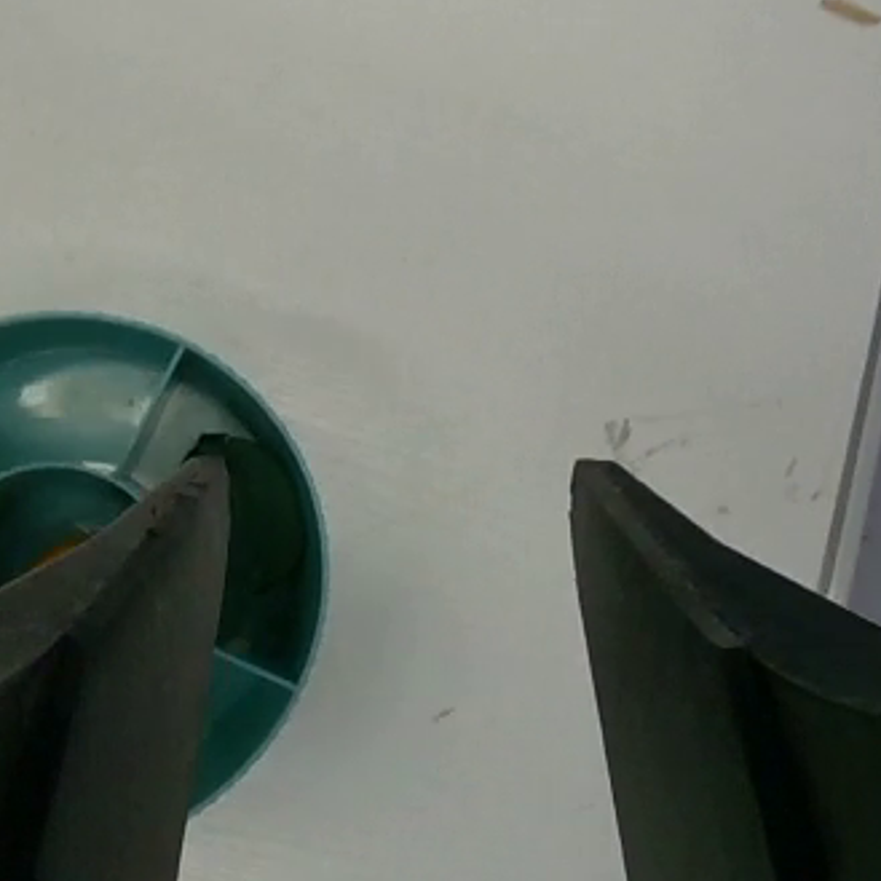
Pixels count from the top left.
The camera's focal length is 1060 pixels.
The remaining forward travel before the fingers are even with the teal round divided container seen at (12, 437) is 13 cm.
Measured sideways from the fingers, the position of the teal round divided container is 13 cm left.
